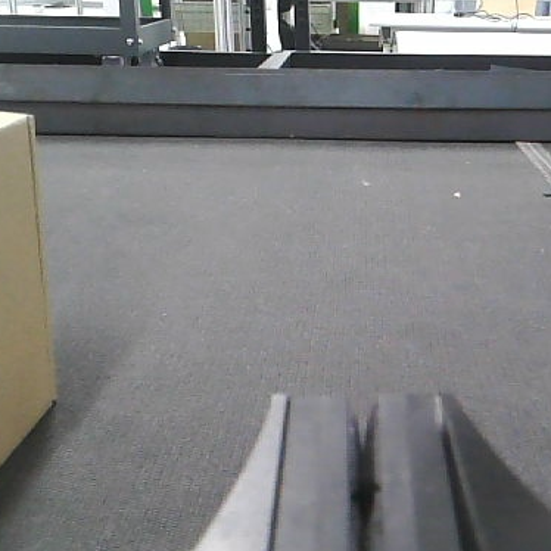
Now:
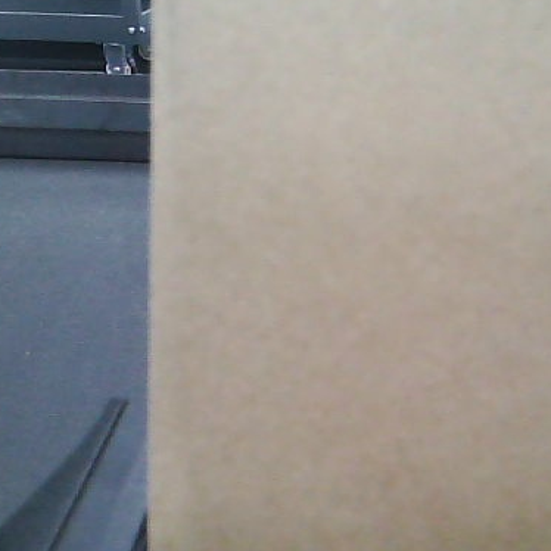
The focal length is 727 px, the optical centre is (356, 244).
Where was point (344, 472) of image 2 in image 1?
out of view
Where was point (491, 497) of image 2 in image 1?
out of view
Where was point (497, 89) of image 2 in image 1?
out of view
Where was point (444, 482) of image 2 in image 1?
out of view
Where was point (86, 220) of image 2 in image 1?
[74, 177]
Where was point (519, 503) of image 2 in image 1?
out of view
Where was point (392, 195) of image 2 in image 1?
out of view
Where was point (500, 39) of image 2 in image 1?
out of view
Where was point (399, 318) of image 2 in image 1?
out of view
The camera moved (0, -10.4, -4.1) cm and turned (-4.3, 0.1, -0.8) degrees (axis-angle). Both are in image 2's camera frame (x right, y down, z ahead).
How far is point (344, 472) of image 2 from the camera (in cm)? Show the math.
Match in image 1: out of view, so can't triangulate
Estimated depth ~ 8.2 cm
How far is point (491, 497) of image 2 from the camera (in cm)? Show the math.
Match in image 1: out of view, so can't triangulate
Estimated depth ~ 8.3 cm
